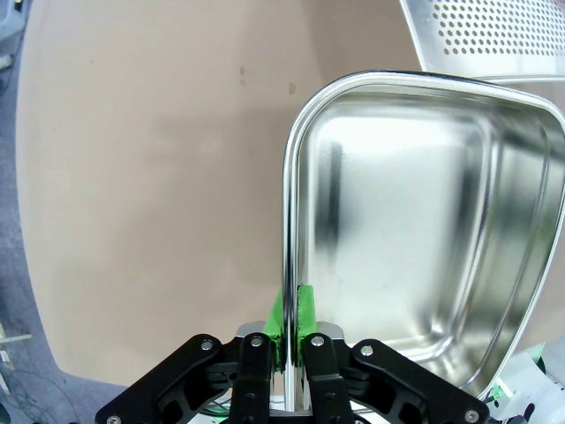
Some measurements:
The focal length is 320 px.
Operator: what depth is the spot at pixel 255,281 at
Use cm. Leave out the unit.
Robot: 37.5
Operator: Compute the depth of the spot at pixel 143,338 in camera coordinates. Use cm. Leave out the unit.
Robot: 38.1
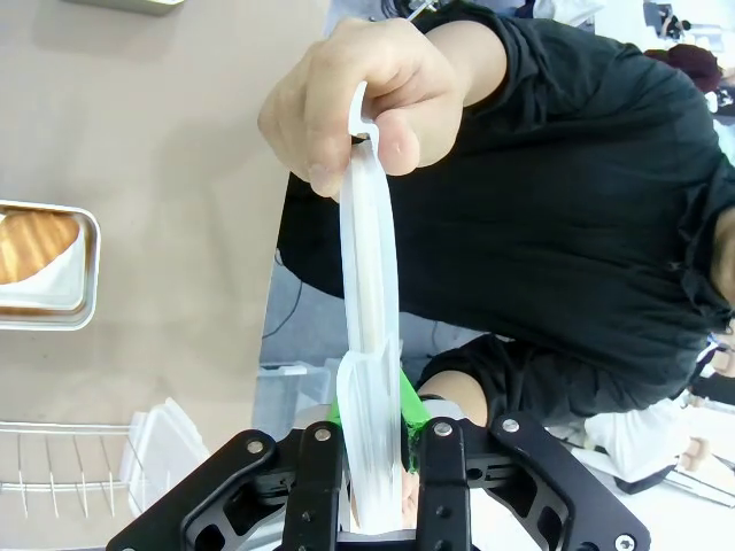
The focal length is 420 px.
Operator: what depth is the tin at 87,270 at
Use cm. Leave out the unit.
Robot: 40.2
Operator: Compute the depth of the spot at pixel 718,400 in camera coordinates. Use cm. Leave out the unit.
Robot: 203.5
